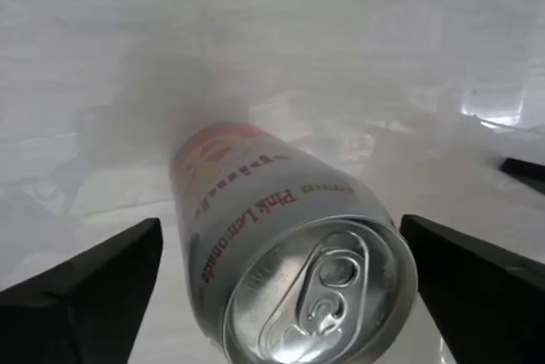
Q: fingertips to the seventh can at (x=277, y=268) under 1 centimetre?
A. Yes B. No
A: B.
